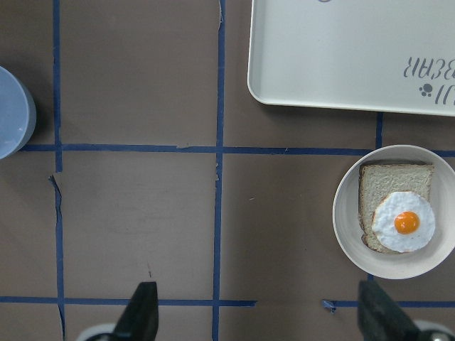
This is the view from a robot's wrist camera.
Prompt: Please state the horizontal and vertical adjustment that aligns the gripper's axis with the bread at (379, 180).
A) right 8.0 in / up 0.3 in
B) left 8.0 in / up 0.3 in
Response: A

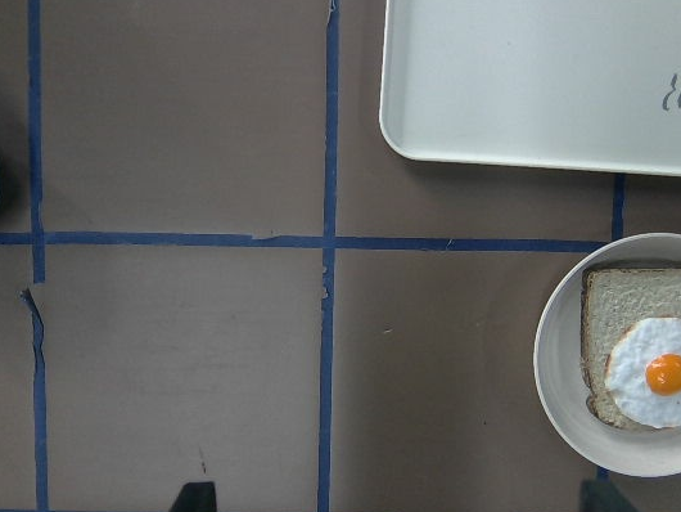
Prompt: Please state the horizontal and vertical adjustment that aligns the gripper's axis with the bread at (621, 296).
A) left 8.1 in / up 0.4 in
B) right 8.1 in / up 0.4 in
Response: B

